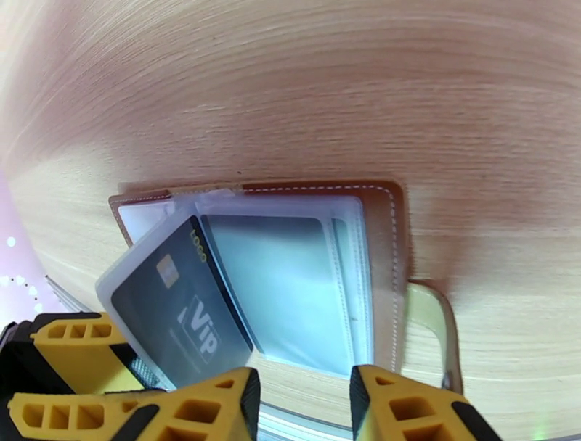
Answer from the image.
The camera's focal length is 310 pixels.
Compared with the jaws, the black credit card located at x=181, y=320 is off to the left.
Seen from the camera, the black credit card located at x=181, y=320 lies at a depth of 115 millimeters.
